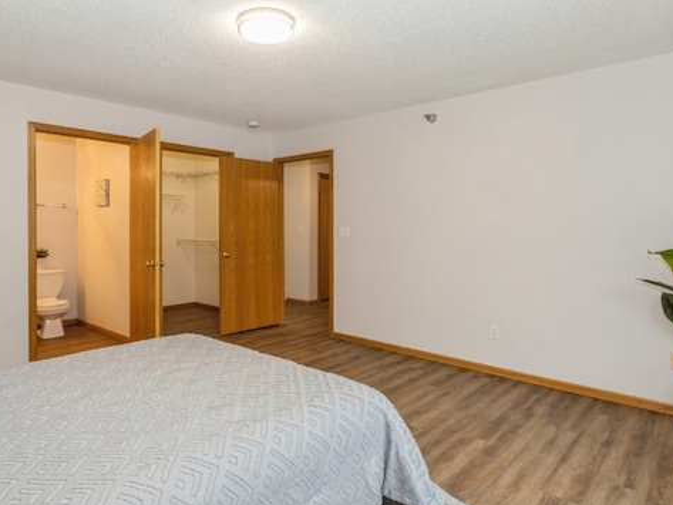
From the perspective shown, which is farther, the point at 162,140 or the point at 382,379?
the point at 162,140

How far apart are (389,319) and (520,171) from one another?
6.31 feet

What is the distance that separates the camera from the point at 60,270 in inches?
194

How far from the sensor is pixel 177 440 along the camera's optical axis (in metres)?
1.41

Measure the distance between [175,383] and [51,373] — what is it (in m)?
0.64

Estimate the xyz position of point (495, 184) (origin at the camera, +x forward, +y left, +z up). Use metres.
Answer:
(3.94, -1.38, 0.60)

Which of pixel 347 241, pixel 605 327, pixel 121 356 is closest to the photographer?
pixel 121 356

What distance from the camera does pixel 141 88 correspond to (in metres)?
3.62

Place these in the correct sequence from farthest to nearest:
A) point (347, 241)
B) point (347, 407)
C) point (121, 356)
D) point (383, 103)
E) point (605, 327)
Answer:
point (347, 241) → point (383, 103) → point (605, 327) → point (121, 356) → point (347, 407)

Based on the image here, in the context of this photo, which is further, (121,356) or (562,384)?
(562,384)

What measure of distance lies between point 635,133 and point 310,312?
4579mm

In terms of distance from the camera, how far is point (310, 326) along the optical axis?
226 inches

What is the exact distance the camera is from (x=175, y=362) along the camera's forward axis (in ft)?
7.30

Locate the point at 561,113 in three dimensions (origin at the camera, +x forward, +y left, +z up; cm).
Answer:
(357, -176, 110)

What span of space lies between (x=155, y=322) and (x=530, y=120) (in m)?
3.56

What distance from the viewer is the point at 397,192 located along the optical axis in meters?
4.57

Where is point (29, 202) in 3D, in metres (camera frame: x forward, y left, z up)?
(3.58, 2.63, 0.42)

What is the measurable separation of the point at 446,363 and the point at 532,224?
4.92 ft

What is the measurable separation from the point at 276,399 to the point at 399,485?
63cm

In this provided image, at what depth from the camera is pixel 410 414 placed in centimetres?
310

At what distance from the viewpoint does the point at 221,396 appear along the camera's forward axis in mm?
1788

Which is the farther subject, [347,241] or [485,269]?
[347,241]

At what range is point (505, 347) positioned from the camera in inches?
156
